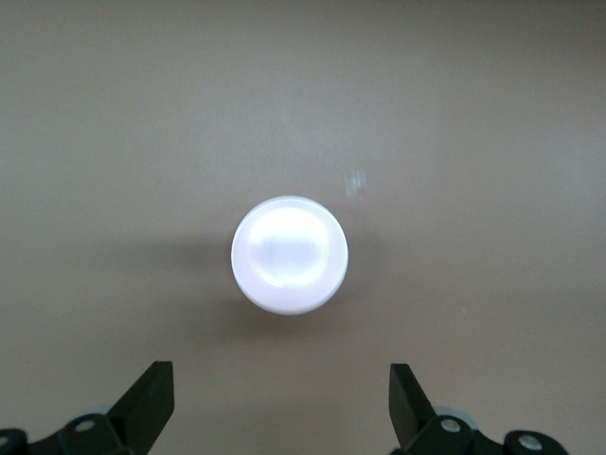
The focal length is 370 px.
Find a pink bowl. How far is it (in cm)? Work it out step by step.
Position in the image: (289, 254)
Endpoints: (289, 196), (289, 314)
Apparent size = 314 - 196 = 118 px
Real size ≈ 13.3 cm
Depth = focal length · real size / apparent size = 370 · 13.3 / 118 = 41.7 cm
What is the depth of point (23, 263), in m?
0.40
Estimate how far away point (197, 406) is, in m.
0.44
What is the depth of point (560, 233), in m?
0.45
